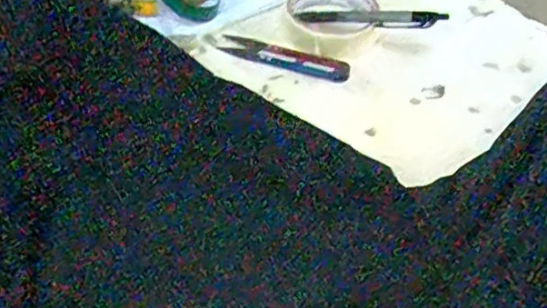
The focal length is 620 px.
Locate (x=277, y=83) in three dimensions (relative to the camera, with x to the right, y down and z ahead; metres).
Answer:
(0.003, -0.059, 0.513)

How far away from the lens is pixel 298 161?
15.62 inches

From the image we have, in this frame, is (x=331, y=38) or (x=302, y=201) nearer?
(x=302, y=201)

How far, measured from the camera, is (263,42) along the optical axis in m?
0.543

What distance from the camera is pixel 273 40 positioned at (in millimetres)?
544

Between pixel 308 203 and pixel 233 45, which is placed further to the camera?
pixel 233 45

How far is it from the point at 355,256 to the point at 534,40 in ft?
1.023

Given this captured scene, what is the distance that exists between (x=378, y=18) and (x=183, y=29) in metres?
0.170

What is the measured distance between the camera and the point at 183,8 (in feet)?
1.813

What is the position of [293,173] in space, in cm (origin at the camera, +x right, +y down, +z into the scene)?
(1.3, 1.2, 39.4)

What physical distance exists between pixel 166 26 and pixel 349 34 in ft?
0.526

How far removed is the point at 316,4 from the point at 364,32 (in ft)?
0.258

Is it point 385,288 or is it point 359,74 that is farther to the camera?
point 359,74

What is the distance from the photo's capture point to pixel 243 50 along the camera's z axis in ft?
1.779

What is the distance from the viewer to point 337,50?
1.714 feet

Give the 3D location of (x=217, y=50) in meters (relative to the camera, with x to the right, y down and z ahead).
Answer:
(-0.049, -0.091, 0.543)

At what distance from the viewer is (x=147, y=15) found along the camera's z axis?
0.554m

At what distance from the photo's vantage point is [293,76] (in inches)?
20.35

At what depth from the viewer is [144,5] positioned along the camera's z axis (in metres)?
0.561

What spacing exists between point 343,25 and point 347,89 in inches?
2.17

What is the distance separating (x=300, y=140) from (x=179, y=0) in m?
0.228
